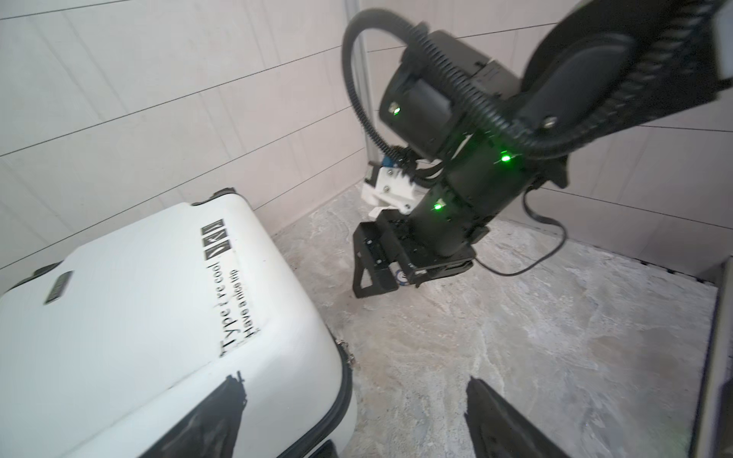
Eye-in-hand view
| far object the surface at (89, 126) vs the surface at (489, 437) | the surface at (89, 126) |
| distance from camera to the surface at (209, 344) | 7.4 inches |
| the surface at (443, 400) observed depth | 12.8 inches |
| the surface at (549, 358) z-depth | 13.2 inches |
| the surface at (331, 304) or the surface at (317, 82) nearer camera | the surface at (331, 304) |
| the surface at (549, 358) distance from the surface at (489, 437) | 13.7 inches |
